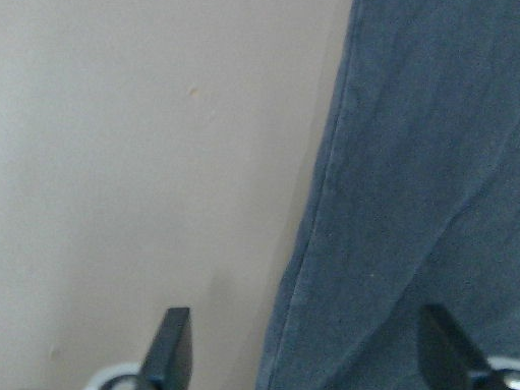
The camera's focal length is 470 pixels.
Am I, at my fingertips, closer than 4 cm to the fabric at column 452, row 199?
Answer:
No
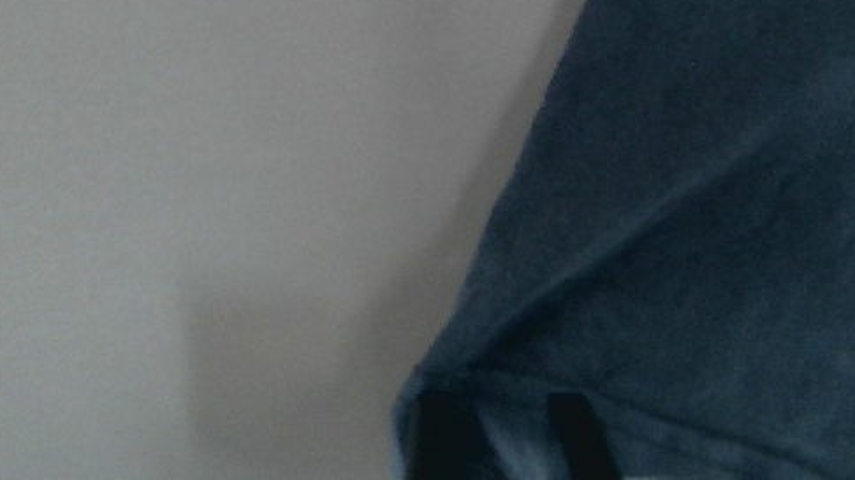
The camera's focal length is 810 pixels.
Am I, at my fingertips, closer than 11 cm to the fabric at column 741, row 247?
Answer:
Yes
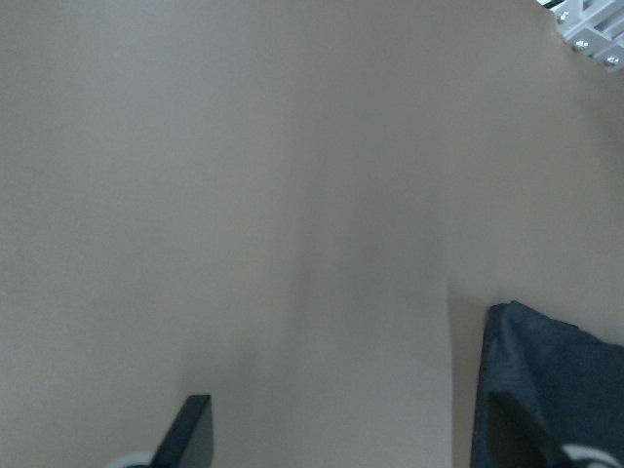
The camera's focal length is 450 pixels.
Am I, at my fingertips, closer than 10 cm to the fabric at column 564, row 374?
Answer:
No
